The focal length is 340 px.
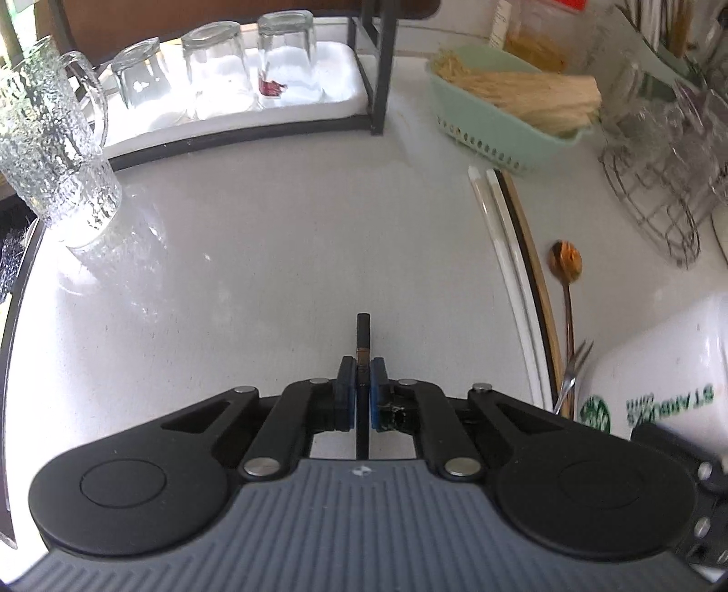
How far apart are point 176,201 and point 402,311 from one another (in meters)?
0.187

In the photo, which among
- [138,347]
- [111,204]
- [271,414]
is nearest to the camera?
[271,414]

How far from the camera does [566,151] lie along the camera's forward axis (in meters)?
0.295

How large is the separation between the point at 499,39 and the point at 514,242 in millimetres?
248

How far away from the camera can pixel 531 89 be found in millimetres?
221

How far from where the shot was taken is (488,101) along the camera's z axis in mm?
230

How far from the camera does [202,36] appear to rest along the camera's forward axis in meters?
0.202

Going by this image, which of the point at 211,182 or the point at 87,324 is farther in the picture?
the point at 211,182

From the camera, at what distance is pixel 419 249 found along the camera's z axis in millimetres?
223

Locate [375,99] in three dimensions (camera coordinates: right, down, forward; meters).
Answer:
(0.010, -0.152, 0.246)

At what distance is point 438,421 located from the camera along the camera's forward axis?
0.265 ft

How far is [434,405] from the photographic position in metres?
0.091

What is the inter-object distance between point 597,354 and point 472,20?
39.6cm

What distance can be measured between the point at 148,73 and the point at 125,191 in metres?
0.115

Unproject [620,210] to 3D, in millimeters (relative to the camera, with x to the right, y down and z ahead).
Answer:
(261, -78, 265)

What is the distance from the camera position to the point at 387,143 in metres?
0.271

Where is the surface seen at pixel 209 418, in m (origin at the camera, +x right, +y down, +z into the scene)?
(-0.041, 0.035, 0.079)

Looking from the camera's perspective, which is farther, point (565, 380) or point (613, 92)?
point (613, 92)

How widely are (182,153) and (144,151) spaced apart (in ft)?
0.121

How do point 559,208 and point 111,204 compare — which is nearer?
point 111,204

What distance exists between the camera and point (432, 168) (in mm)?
260

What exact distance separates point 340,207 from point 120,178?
20.6 cm

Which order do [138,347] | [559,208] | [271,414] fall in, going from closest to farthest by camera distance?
1. [271,414]
2. [138,347]
3. [559,208]
